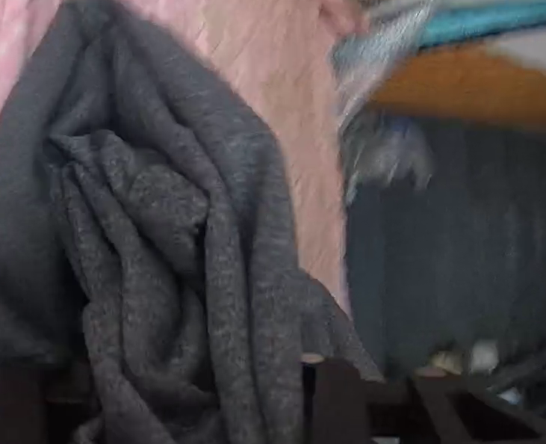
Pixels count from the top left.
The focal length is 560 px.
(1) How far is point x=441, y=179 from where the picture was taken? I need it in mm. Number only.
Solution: 2078
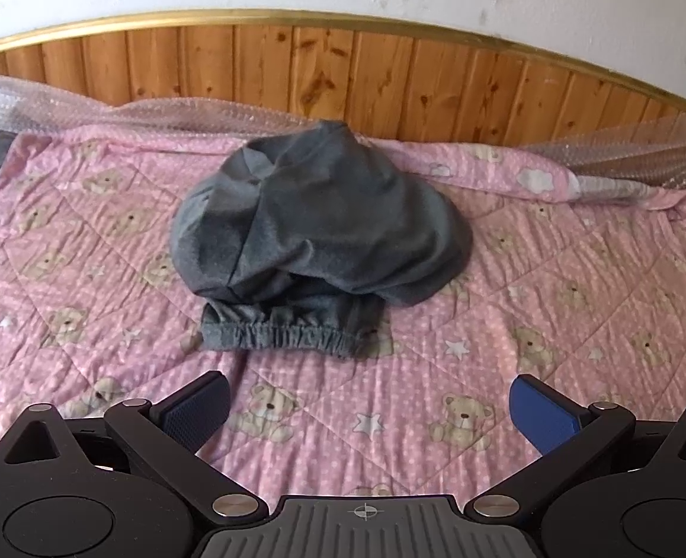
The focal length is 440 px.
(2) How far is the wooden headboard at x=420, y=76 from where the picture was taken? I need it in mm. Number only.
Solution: 656
